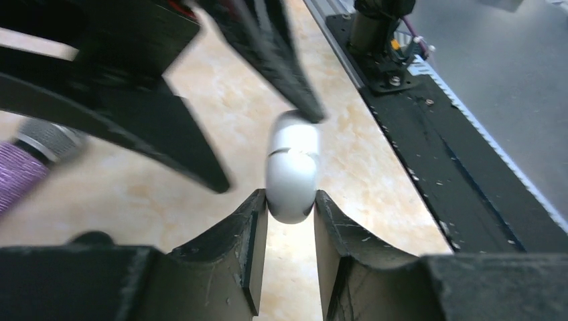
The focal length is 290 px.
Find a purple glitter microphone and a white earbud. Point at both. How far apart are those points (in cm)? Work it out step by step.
Purple glitter microphone: at (46, 144), depth ≈ 25.8 cm
White earbud: at (293, 162), depth ≈ 11.1 cm
Gap across the image ≈ 22.1 cm
Depth gap = 25.8 - 11.1 = 14.7 cm
Straight-line distance = sqrt(gap across the image^2 + depth gap^2) = sqrt(22.1^2 + 14.7^2) = 26.5 cm
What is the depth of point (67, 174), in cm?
28.5
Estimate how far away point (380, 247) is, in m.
0.085
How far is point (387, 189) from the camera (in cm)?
30.2
